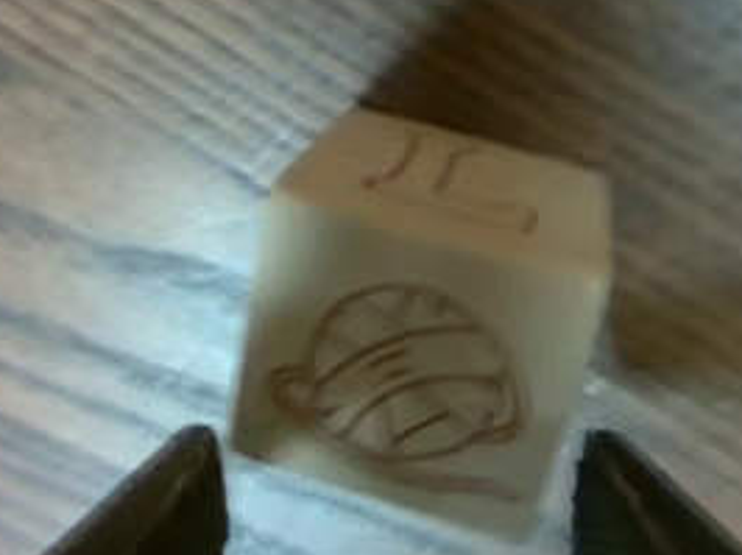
[request] I'm wondering how far the brown shell drawing at (400, 386) is from the pale block at (433, 271). [cm]
[reply] 1 centimetre
[request] gripper aperture needed for the pale block? [cm]
[reply] 3 centimetres
